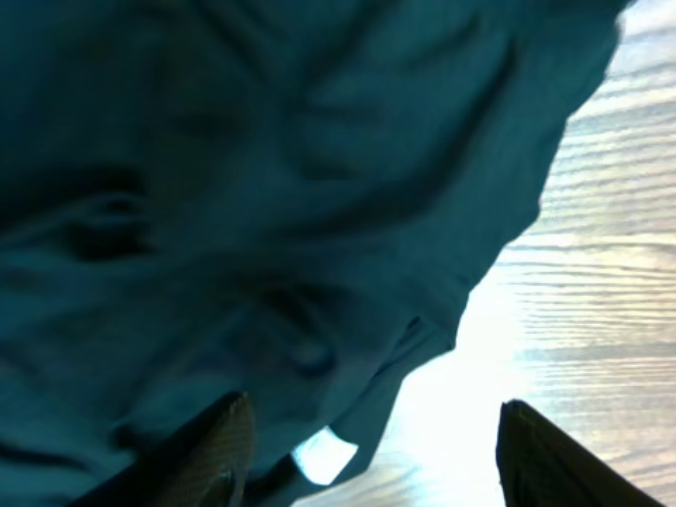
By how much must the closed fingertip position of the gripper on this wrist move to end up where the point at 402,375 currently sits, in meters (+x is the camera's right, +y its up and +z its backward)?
(0.028, -0.033, -0.154)

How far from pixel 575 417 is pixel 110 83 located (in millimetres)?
314

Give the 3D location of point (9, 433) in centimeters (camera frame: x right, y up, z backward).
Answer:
(-15.5, -8.5, -22.9)

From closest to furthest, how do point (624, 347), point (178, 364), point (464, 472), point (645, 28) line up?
1. point (645, 28)
2. point (178, 364)
3. point (624, 347)
4. point (464, 472)

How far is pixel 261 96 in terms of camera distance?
0.20 metres

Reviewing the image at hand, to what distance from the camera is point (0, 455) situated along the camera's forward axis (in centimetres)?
23.4

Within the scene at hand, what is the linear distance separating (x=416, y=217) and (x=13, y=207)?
0.17 metres

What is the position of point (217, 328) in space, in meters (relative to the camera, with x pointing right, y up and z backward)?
(-0.057, -0.036, -0.227)

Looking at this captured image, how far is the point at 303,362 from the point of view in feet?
0.74

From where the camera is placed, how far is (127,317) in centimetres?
22.3

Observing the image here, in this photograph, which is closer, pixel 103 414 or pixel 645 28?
pixel 645 28

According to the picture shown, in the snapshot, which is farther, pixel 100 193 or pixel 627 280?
pixel 627 280

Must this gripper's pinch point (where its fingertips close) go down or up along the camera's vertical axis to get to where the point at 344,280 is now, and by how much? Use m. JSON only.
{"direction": "up", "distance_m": 0.021}

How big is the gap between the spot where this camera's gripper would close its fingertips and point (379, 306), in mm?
130

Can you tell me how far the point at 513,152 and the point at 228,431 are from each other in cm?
17.7

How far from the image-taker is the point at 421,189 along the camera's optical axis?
0.21 m

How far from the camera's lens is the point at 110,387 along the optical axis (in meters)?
0.23

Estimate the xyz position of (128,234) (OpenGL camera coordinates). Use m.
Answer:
(-0.090, 0.008, -0.207)

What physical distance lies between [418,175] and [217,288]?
10.8 cm

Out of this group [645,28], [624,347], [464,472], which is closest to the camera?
[645,28]

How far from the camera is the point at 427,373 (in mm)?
266

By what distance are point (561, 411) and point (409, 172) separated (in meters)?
0.19

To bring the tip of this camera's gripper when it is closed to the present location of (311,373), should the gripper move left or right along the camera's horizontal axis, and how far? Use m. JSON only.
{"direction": "left", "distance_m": 0.020}

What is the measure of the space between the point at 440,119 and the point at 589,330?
0.16 meters

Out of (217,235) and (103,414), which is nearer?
(217,235)

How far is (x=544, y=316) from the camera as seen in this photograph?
249mm

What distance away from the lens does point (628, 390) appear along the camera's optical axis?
0.27 metres
